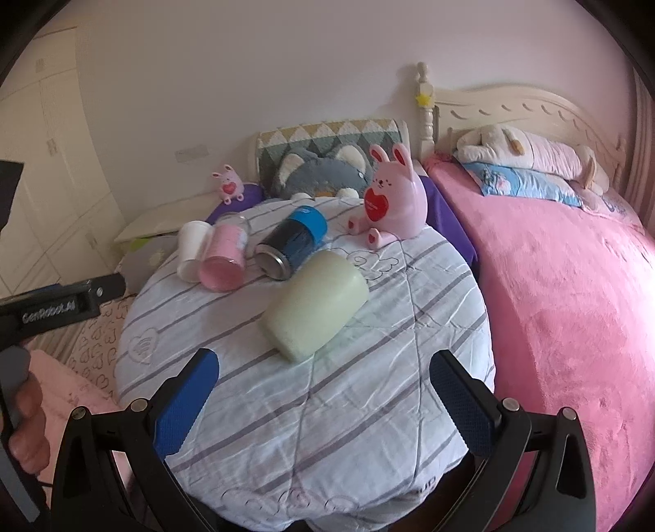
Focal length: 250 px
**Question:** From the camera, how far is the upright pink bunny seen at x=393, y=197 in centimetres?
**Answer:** roughly 34.2 centimetres

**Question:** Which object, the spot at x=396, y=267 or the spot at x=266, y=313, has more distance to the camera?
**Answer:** the spot at x=396, y=267

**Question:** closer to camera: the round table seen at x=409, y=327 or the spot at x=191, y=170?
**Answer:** the round table seen at x=409, y=327

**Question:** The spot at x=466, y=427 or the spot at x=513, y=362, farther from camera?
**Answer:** the spot at x=513, y=362

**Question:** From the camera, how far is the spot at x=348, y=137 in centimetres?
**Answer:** roughly 96.6 centimetres

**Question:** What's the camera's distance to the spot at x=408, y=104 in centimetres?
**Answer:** roughly 94.3 centimetres

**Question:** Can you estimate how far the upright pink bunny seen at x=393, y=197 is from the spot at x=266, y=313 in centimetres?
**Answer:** roughly 24.1 centimetres

